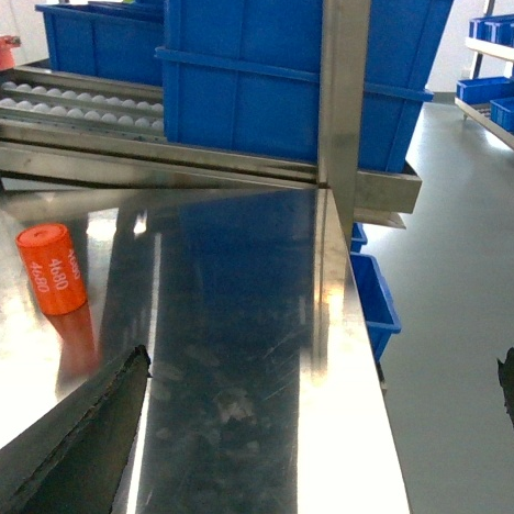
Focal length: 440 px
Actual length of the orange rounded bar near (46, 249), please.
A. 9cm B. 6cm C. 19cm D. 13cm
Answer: A
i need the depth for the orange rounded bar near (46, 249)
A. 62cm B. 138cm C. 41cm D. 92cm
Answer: C
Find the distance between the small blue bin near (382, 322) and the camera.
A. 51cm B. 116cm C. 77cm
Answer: B
